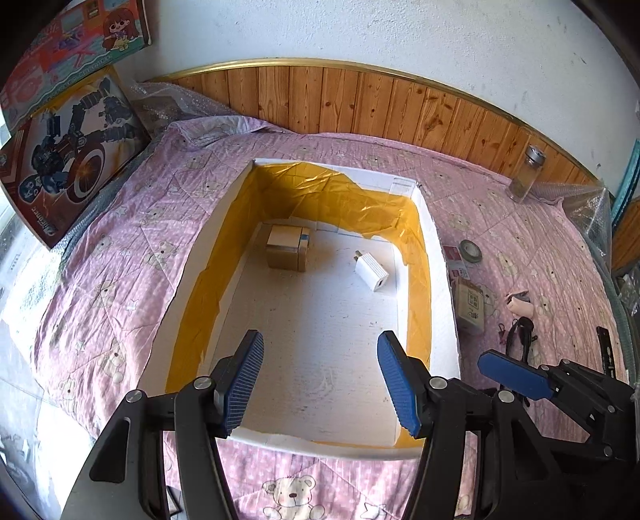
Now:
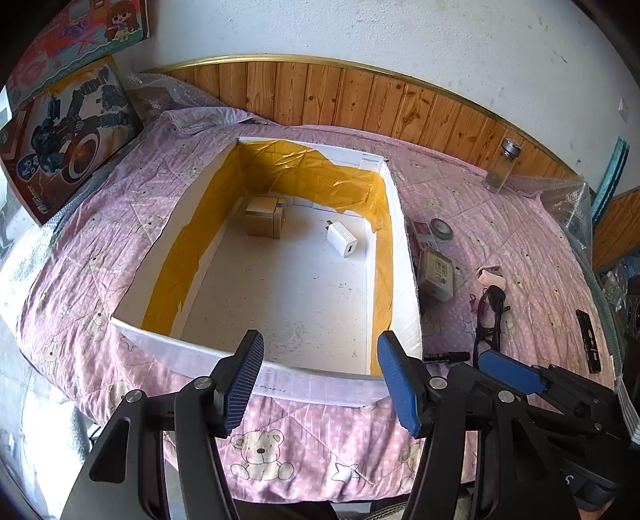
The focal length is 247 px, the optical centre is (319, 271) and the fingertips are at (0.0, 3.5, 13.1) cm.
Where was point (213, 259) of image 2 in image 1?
[233, 297]
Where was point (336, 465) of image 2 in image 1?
[365, 504]
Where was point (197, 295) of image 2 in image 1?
[219, 339]
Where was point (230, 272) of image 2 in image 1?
[252, 312]
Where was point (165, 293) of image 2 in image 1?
[187, 345]
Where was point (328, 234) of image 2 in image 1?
[356, 266]
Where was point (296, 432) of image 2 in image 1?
[327, 477]
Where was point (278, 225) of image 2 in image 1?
[302, 258]
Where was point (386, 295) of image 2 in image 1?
[420, 338]
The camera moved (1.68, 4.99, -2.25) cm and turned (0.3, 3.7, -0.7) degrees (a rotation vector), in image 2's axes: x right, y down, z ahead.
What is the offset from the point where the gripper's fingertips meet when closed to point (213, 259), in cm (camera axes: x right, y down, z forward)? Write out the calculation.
Match in image 1: (233, 297)
Lens distortion: small
Corrected for the turn = (233, 297) rotated by (-0.3, -3.7, 0.7) degrees = (214, 298)
Parallax in y = 298 - 259 = 39 px
Pixels from centre = 298 - 271 = 27 px
Depth = (focal length · move down - pixels from centre · move ahead) / parallax = (247 · 4.99 - 27 · (-2.25)) / 39 = (1232.53 - (-60.75)) / 39 = 1293.28 / 39 = 33.2 cm
Right of the camera ≈ -15.4 cm
Down from the camera ≈ -1.7 cm
From the fingertips = (right, down, depth) - fingertips = (-15.4, -1.7, 33.2) - (0.0, 3.5, 13.1) = (-15.4, -5.2, 20.1) cm
Between the fingers? no
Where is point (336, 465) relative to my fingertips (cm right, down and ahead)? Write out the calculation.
Match in image 1: (365, 504)
Lens distortion: too large to triangulate
Depth by eye ≈ 18.7 cm
Right of the camera ≈ 1.6 cm
Down from the camera ≈ 19.1 cm
From the fingertips = (right, down, depth) - fingertips = (1.6, 19.1, 18.7) - (0.0, 3.5, 13.1) = (1.6, 15.6, 5.6) cm
Between the fingers? no
